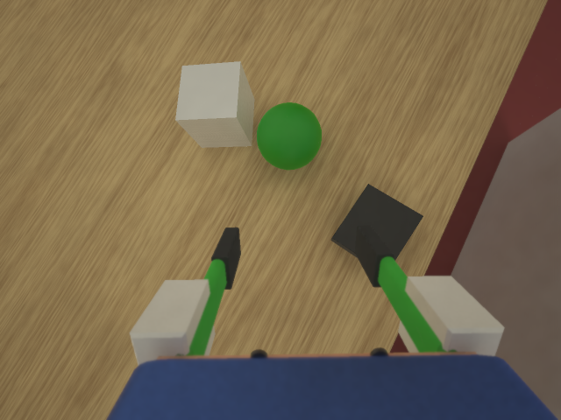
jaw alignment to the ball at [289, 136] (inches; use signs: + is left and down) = 0.1, -2.1
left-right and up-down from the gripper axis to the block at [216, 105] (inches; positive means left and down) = 2.9, -3.2
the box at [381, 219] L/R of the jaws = right
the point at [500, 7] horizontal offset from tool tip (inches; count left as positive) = -9.7
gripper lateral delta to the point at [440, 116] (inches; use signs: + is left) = -6.5
